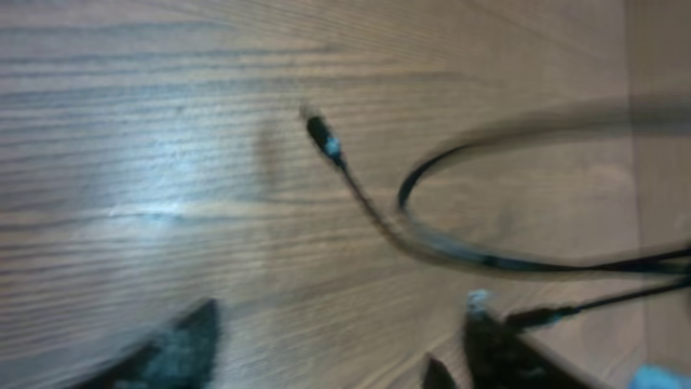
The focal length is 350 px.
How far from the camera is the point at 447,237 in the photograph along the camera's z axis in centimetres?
37.3

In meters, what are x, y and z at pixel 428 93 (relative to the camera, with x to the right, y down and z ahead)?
(0.084, -0.105, 0.362)

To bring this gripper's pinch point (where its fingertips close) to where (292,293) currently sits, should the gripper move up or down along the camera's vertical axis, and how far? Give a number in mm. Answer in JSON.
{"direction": "down", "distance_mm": 40}

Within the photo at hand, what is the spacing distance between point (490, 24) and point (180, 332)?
1.588 feet

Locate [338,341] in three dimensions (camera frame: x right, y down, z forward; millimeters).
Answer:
(-7, 121, 288)

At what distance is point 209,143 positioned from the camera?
232 millimetres

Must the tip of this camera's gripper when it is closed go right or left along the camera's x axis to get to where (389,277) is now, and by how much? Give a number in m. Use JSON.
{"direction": "right", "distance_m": 0.040}

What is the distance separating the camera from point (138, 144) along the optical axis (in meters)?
0.207

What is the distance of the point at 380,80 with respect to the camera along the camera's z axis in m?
0.323

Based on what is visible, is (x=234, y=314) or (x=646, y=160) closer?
(x=234, y=314)

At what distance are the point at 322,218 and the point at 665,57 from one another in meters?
0.833

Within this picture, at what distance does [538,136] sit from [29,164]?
54.5 cm

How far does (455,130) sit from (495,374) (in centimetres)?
34.3

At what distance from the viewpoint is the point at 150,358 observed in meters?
0.063

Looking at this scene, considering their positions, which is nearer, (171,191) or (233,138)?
(171,191)

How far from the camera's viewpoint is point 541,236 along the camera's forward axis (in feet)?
1.626

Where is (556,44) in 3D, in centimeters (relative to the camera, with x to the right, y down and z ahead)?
(32.8, -23.5, 54.3)

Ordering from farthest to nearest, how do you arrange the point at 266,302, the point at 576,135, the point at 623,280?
the point at 623,280
the point at 576,135
the point at 266,302

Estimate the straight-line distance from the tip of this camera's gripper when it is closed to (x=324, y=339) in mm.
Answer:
203

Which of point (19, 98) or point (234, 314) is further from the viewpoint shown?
point (234, 314)

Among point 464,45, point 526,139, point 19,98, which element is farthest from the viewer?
point 526,139

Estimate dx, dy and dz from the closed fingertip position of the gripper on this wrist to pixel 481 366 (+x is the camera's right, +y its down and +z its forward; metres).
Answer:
(0.031, 0.005, -0.017)

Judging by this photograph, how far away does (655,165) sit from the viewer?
72.0 cm

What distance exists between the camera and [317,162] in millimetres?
281

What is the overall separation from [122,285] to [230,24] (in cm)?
18.2

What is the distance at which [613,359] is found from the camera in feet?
2.126

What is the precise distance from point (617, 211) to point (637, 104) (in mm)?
246
